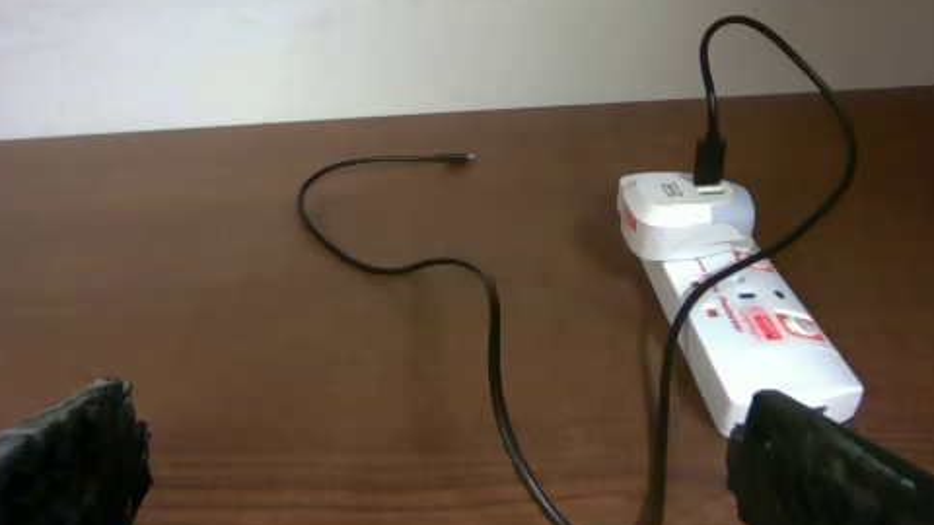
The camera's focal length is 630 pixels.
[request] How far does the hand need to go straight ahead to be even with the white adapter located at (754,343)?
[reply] 6.7 inches.
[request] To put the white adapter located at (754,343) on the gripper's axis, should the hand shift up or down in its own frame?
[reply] Go down.
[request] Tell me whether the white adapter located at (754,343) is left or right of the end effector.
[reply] My answer: right.
